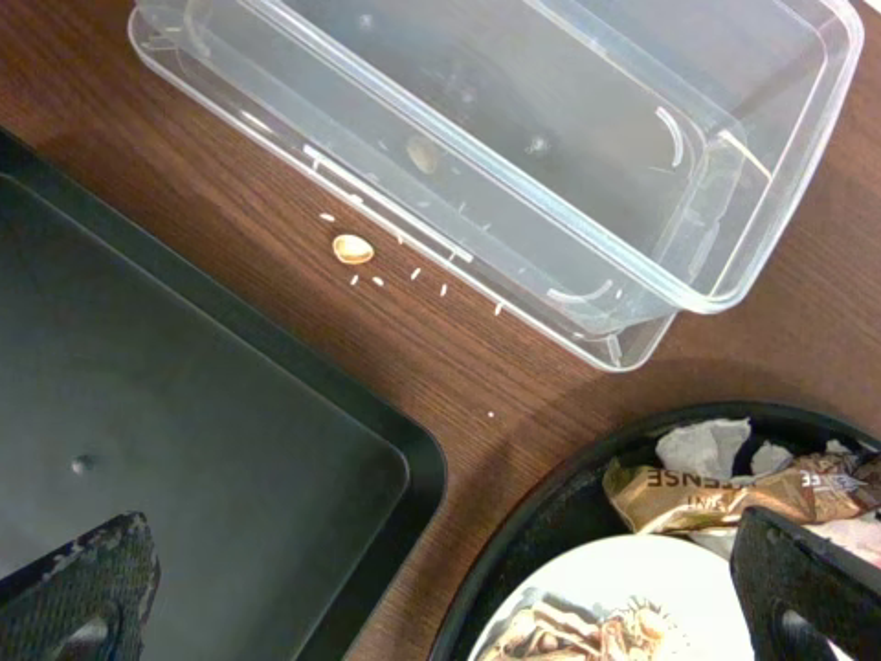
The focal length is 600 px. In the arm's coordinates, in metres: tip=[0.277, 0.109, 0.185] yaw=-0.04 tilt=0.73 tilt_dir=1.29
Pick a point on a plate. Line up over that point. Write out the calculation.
Plate: at (624, 570)
Going straight down, the gripper lands at: (358, 504)
Offset right in the picture ≈ 0.127 m
Offset up in the picture ≈ -0.030 m
Picture right, in the arm's axes = (cos(yaw), sin(yaw)) = (cos(-0.04), sin(-0.04)) = (0.999, -0.040)
Picture up, in the arm's axes = (-sin(yaw), cos(yaw)) = (0.040, 0.999)
Move = offset right × picture right + offset up × picture up = 0.127 × (0.999, -0.040) + (-0.030) × (0.040, 0.999) = (0.126, -0.035) m
New position = tip + move = (0.277, 0.109) + (0.126, -0.035) = (0.403, 0.074) m
Distance to move = √(0.126² + (-0.035)²) = 0.131 m
Lined up already (within 0.02 m)? 0.131 ≥ 0.02, so no
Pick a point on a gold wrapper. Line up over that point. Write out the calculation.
Gold wrapper: at (828, 487)
Going straight down, the gripper lands at: (358, 504)
Offset right in the picture ≈ 0.220 m
Offset up in the picture ≈ 0.009 m
Picture right, in the arm's axes = (cos(yaw), sin(yaw)) = (cos(-0.04), sin(-0.04)) = (0.999, -0.040)
Picture up, in the arm's axes = (-sin(yaw), cos(yaw)) = (0.040, 0.999)
Move = offset right × picture right + offset up × picture up = 0.220 × (0.999, -0.040) + 0.009 × (0.040, 0.999) = (0.220, 0.000) m
New position = tip + move = (0.277, 0.109) + (0.220, 0.000) = (0.497, 0.109) m
Distance to move = √(0.220² + 0.000²) = 0.220 m
Lined up already (within 0.02 m)? 0.220 ≥ 0.02, so no
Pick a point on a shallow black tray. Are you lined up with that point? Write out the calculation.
Shallow black tray: at (564, 516)
Going straight down, the gripper lands at: (358, 504)
Offset right in the picture ≈ 0.102 m
Offset up in the picture ≈ -0.006 m
Picture right, in the arm's axes = (cos(yaw), sin(yaw)) = (cos(-0.04), sin(-0.04)) = (0.999, -0.040)
Picture up, in the arm's axes = (-sin(yaw), cos(yaw)) = (0.040, 0.999)
Move = offset right × picture right + offset up × picture up = 0.102 × (0.999, -0.040) + (-0.006) × (0.040, 0.999) = (0.102, -0.010) m
New position = tip + move = (0.277, 0.109) + (0.102, -0.010) = (0.379, 0.099) m
Distance to move = √(0.102² + (-0.010)²) = 0.102 m
Lined up (within 0.02 m)? 0.102 ≥ 0.02, so no
